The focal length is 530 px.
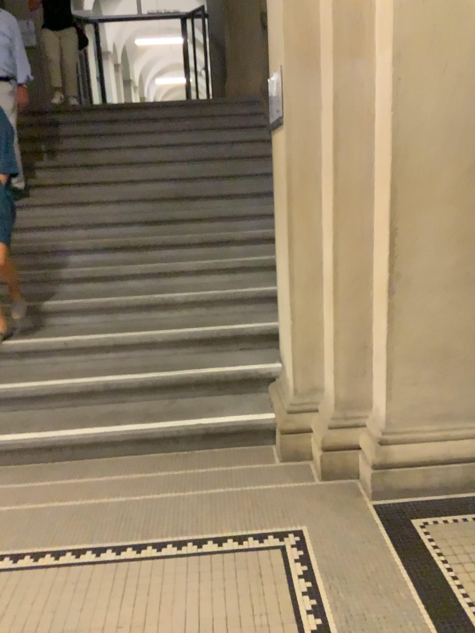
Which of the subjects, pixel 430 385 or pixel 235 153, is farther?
pixel 235 153

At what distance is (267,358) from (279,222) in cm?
85

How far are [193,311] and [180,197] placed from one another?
141cm

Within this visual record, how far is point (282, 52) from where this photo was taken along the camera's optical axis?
2.27m

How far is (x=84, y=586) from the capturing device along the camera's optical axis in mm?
1896

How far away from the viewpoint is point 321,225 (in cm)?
238

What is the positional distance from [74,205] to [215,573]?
3471 mm

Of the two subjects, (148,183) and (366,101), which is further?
(148,183)

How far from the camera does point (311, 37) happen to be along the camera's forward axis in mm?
2199

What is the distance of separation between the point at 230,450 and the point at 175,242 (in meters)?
1.86

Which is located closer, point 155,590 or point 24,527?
point 155,590

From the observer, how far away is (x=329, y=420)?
2.51m

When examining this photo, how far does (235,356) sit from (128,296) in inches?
36.8

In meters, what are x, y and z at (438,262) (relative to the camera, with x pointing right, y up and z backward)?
(0.80, 0.19, -2.12)

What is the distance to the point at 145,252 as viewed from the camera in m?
3.99

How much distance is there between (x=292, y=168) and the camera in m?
2.47

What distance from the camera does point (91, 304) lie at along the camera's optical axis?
359 centimetres

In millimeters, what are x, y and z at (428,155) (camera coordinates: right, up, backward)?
(726, 583, -2021)

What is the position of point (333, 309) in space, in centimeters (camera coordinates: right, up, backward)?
(45, 0, -244)

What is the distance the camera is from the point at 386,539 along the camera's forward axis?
2.03m

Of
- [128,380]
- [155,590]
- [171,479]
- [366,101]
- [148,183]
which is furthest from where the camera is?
[148,183]

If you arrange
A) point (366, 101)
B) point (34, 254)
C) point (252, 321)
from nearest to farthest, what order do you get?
1. point (366, 101)
2. point (252, 321)
3. point (34, 254)

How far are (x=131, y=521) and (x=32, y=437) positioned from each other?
0.84 m
